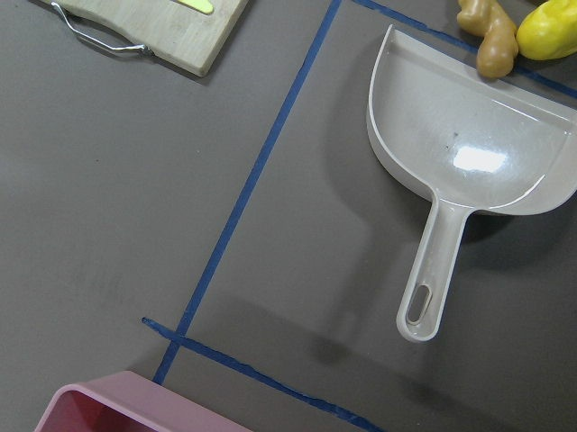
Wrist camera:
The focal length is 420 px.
In this image, the depth of pixel (360, 230) is roughly 42 cm.
In this image, the depth of pixel (439, 87) is roughly 44 cm.
In this image, the depth of pixel (397, 50) is roughly 44 cm.
In this image, the depth of pixel (347, 386) is roughly 40 cm.
In this image, the depth of pixel (257, 93) is roughly 44 cm.
In this image, the depth of pixel (440, 92) is roughly 44 cm.
The image puts pixel (305, 18) at a depth of 45 cm.
